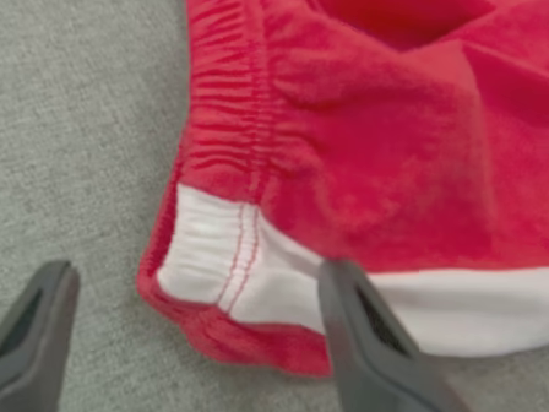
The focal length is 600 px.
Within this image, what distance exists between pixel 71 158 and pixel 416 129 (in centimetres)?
8.1

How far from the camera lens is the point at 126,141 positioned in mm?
151

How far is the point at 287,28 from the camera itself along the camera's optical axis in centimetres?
11.3

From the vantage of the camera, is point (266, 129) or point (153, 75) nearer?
point (266, 129)

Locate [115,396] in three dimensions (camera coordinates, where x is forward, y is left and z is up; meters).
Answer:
(0.121, 0.033, -0.039)

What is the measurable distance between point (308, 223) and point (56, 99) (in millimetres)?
80

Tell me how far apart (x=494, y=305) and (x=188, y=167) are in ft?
0.235

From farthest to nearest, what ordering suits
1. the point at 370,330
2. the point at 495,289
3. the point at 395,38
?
1. the point at 395,38
2. the point at 495,289
3. the point at 370,330

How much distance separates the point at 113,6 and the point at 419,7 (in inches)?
3.38

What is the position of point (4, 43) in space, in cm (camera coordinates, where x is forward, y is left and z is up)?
(15.9, 7.5, 4.5)

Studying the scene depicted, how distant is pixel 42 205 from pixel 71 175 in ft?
0.035

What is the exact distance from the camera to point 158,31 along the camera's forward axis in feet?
0.567

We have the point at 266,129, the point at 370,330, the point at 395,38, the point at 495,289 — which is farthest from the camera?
the point at 395,38

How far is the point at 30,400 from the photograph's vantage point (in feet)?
0.245

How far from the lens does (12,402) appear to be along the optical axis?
0.071m

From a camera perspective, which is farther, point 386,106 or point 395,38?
point 395,38

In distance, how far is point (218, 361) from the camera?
0.425ft

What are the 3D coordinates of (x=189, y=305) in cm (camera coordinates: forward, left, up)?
(11.3, 1.6, -1.9)

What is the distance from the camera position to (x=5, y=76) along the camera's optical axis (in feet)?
0.502

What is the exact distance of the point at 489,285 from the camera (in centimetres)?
13.2

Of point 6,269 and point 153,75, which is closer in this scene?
point 6,269

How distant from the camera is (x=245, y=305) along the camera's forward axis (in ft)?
0.370

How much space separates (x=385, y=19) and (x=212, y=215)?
0.257ft
